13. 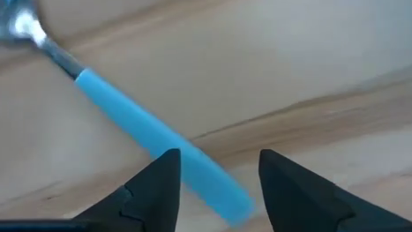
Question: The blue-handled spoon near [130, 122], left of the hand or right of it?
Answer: Left.

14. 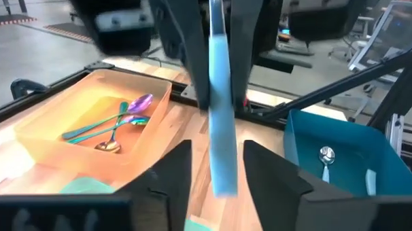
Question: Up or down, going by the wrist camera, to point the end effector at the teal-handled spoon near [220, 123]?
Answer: Up.

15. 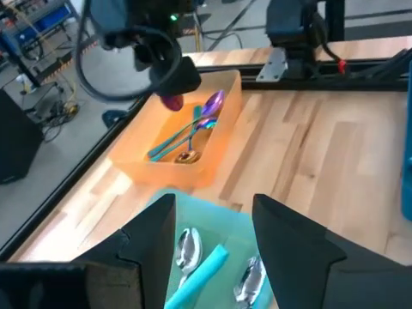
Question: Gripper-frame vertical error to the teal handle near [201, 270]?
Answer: 18.5 centimetres down.

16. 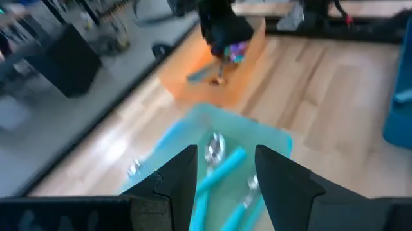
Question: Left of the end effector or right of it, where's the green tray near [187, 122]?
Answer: Left.

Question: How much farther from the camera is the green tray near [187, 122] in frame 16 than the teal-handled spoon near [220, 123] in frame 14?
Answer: 30.1 centimetres.

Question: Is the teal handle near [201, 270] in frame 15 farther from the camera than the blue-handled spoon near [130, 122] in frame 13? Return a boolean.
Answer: True

